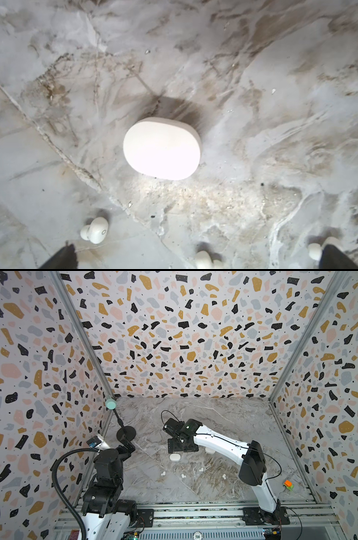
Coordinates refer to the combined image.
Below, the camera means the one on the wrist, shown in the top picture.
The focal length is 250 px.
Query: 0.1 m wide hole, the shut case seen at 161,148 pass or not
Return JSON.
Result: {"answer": true}
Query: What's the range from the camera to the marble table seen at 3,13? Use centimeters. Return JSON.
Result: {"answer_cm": 20}
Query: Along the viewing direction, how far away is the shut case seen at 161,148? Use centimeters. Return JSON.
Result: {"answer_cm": 19}
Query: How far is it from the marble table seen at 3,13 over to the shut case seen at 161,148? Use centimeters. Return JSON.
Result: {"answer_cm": 17}
